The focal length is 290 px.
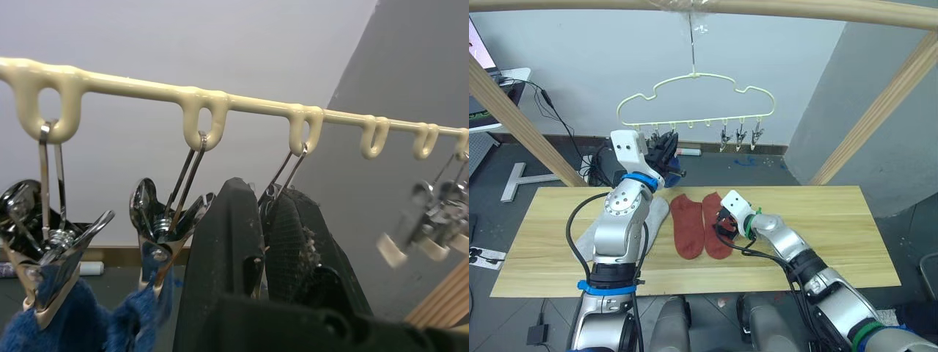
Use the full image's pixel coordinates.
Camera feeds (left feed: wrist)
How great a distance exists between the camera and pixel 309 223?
73 millimetres

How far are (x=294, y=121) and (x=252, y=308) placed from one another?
0.109 m

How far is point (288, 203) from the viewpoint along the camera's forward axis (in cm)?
8.3

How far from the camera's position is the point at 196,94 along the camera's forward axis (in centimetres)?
10.1

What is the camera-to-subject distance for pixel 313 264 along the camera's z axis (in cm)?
6.3

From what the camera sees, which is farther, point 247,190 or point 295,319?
point 247,190

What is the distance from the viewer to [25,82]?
0.084m

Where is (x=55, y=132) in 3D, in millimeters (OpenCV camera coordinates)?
(-61, -15, 99)

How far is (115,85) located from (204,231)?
0.055 m

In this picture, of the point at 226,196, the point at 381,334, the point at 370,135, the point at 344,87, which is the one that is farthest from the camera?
the point at 344,87

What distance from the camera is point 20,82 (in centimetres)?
8.4

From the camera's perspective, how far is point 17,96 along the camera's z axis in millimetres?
98

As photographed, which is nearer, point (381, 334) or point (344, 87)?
point (381, 334)

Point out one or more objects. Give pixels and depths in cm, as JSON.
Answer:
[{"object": "clip", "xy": [270, 190], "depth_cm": 9.6}]

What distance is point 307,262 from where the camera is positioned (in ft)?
0.210

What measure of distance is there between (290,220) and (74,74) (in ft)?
0.250

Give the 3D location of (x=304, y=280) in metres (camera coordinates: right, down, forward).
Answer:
(0.016, 0.023, 0.064)
